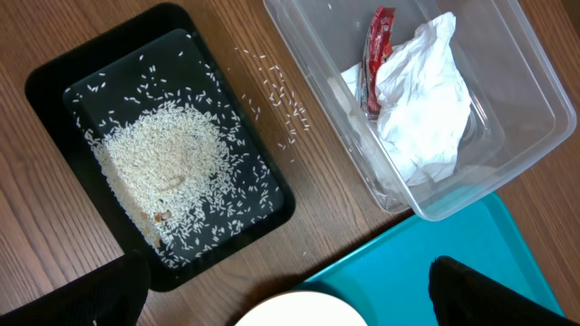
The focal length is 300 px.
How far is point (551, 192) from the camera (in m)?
0.396
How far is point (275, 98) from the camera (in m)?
0.358
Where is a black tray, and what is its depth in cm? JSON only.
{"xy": [71, 71], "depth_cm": 32.6}
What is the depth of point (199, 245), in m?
0.349
